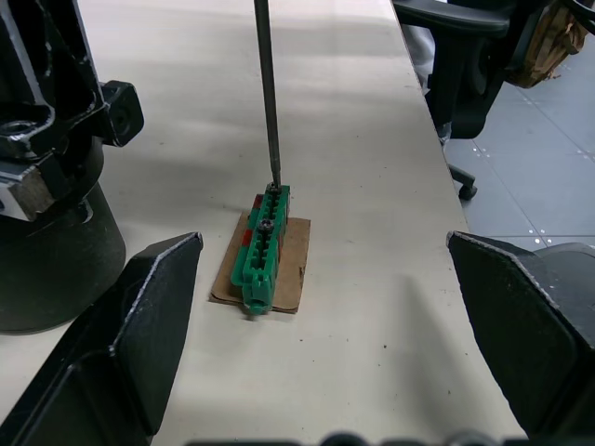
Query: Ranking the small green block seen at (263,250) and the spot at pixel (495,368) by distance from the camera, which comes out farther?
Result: small green block seen at (263,250)
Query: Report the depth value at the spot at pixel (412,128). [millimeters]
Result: 195
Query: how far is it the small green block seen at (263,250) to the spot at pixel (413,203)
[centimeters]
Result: 7.0
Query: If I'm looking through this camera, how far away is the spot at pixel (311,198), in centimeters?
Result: 15.1
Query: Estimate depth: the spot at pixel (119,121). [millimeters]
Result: 84
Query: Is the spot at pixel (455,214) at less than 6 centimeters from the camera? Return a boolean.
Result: false
